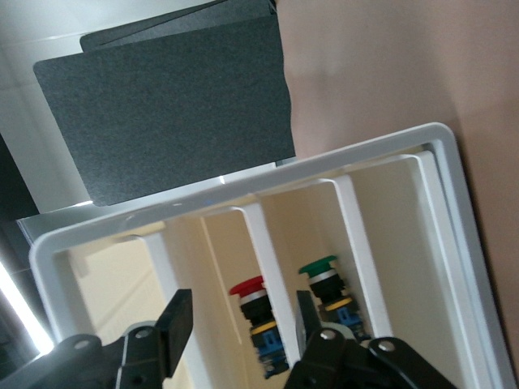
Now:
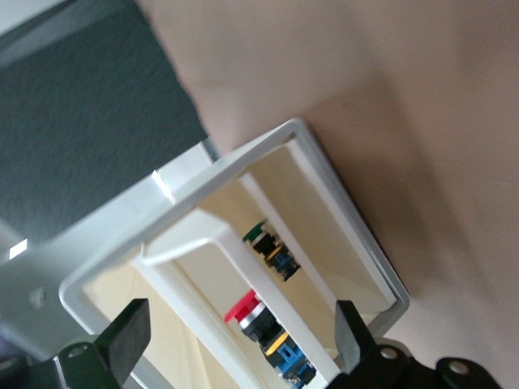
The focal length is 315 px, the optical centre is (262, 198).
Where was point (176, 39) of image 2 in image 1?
[297, 20]
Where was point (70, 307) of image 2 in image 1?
[39, 267]
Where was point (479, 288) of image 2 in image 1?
out of view
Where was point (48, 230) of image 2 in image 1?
[112, 194]
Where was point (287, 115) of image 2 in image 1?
[420, 122]
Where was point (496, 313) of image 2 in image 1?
out of view
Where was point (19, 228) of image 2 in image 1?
[91, 184]
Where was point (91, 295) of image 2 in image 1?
[78, 263]
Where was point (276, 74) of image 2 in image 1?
[429, 57]
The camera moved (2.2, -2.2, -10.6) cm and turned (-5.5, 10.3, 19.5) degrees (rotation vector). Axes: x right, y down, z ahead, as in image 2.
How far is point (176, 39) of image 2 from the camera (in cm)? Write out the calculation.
In image 1: (297, 20)
Lens distortion: small
Without the rotation = (297, 20) rotated by (5.5, -10.3, -19.5) degrees = (170, -16)
Shift in y = -16 - 39 = -55 px
Pixels from centre = -16 - 198 = -214 px
Depth = (focal length * move down - pixels from centre * move ahead) / shift = (315 * (-2.2) - (-214) * (-10.6)) / (-55) = (-693 - 2268.4) / (-55) = -2961.4 / (-55) = 53.8 cm
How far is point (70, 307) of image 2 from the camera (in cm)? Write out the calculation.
In image 1: (39, 267)
Lens distortion: small
Without the rotation = (39, 267) rotated by (5.5, -10.3, -19.5) degrees = (-12, 333)
Shift in x = -12 - 70 = -82 px
Pixels from centre = -12 - 262 = -274 px
Depth = (focal length * move right - pixels from centre * move ahead) / shift = (315 * 2.2 - (-274) * (-10.6)) / (-82) = (693 - 2904.4) / (-82) = -2211.4 / (-82) = 27.0 cm
